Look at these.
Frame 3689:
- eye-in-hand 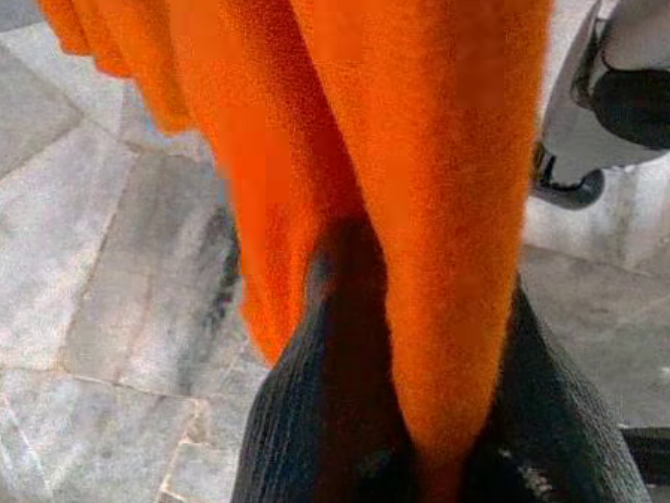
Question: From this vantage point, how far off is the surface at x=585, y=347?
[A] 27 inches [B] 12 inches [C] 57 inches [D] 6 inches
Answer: [A] 27 inches

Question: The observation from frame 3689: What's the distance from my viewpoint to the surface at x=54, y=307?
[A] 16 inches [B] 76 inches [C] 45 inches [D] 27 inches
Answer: [D] 27 inches

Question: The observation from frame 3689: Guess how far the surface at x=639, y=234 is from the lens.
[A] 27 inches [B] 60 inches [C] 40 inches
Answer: [A] 27 inches

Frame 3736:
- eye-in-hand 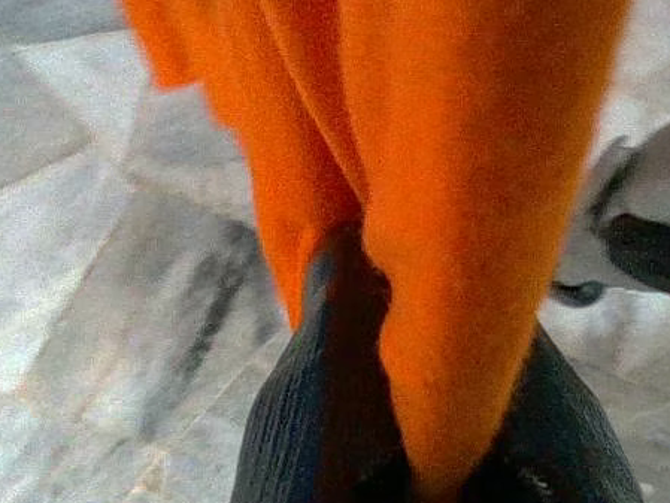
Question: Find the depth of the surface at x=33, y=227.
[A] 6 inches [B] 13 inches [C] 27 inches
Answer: [C] 27 inches

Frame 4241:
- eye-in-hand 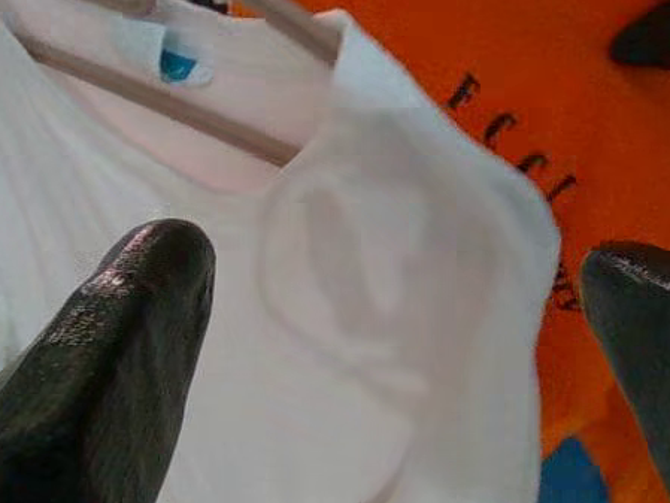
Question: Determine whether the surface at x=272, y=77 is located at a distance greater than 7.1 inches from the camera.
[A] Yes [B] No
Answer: [A] Yes

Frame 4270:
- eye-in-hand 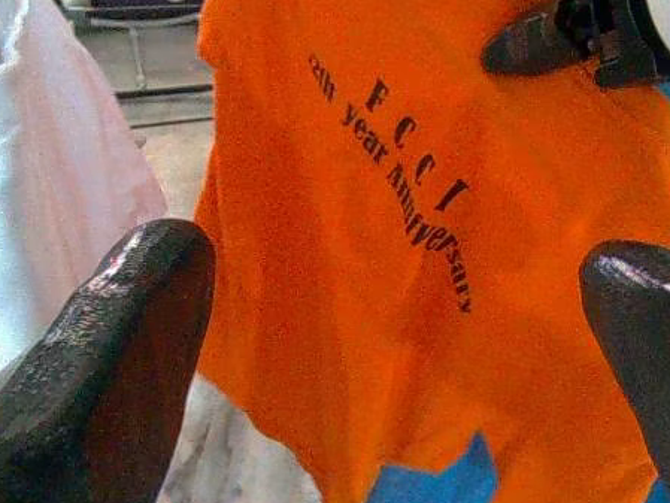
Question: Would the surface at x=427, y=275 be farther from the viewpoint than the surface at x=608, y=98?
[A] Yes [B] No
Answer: [A] Yes

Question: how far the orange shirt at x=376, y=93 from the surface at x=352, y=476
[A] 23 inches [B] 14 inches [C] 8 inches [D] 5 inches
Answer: [B] 14 inches

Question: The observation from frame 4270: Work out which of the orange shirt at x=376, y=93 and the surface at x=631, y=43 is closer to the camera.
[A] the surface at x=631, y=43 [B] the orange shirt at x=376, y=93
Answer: [A] the surface at x=631, y=43

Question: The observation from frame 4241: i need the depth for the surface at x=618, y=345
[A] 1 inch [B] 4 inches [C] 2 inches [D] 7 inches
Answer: [B] 4 inches

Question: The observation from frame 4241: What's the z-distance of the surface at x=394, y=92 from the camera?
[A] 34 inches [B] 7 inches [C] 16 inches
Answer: [B] 7 inches

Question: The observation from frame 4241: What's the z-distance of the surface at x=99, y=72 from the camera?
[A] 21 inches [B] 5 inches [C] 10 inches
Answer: [C] 10 inches

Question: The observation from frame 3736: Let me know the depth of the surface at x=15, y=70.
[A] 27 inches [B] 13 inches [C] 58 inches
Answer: [A] 27 inches

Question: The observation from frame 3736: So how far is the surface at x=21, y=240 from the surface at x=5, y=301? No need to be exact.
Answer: 3 inches.

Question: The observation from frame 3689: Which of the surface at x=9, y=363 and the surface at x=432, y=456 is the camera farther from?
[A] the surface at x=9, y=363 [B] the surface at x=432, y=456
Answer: [A] the surface at x=9, y=363

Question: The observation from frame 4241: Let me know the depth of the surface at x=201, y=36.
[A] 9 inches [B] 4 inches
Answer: [A] 9 inches

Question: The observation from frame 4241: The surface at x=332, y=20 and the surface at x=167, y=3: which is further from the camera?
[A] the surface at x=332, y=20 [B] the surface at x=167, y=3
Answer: [B] the surface at x=167, y=3

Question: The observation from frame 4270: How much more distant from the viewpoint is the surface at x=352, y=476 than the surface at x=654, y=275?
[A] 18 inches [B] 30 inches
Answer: [A] 18 inches

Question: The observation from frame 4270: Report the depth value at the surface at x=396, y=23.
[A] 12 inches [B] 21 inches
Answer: [A] 12 inches

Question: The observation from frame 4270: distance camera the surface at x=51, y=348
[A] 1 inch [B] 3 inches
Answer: [B] 3 inches

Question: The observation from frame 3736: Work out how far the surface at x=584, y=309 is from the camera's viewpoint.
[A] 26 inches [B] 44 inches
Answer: [A] 26 inches

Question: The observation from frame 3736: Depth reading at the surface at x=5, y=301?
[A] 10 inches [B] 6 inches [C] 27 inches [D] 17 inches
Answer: [C] 27 inches

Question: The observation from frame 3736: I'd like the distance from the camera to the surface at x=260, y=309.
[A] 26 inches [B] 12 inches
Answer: [A] 26 inches

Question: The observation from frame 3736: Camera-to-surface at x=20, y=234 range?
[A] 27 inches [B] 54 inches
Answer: [A] 27 inches

